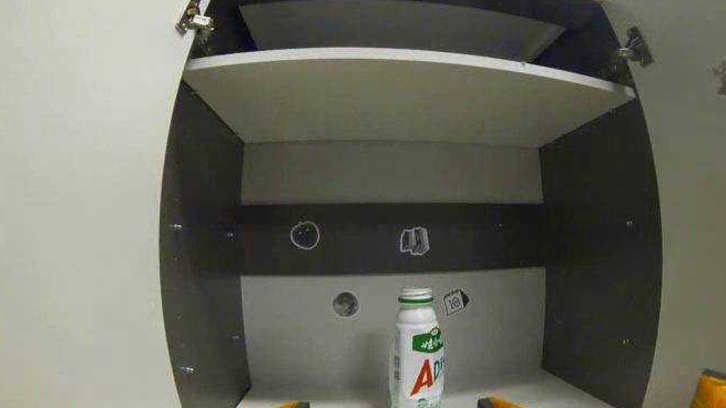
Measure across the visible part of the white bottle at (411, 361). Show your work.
Actual size: about 6.5 cm
Edge pixels: (389, 360), (446, 363)
Size in pixels = sqrt((446 - 389)^2 + (363 - 360)^2) = 57 px
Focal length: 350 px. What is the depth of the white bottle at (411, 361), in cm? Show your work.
Distance from the camera = focal length * actual size / size in pixels = 350 * 6.5 / 57 = 39.9 cm
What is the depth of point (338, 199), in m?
0.545
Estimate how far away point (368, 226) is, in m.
0.544
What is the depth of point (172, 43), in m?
0.214
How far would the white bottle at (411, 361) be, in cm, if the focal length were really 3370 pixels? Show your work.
Distance from the camera = focal length * actual size / size in pixels = 3370 * 6.5 / 57 = 384.3 cm
